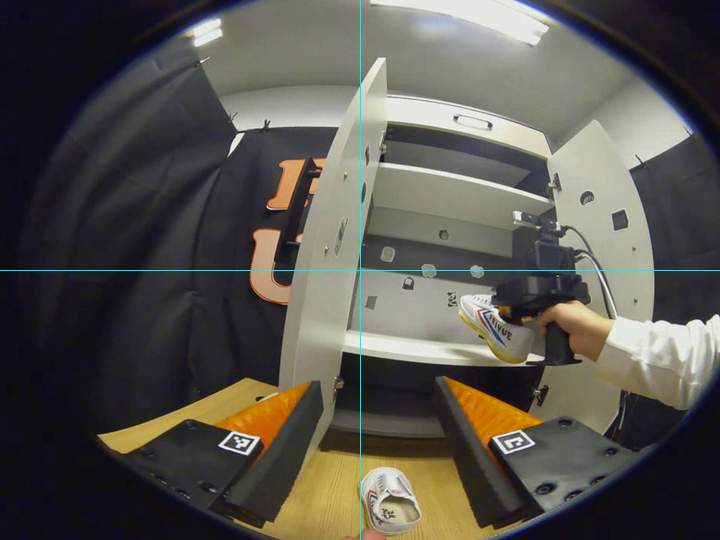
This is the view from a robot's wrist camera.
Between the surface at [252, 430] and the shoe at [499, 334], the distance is 40 cm.
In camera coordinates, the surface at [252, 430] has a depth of 8 cm.
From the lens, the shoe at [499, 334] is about 35 cm away.
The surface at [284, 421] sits 9 cm from the camera.
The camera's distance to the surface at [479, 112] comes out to 53 cm.
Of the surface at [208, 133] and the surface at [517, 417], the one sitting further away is the surface at [208, 133].
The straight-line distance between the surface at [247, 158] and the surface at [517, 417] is 126 cm.
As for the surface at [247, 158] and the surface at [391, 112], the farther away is the surface at [247, 158].
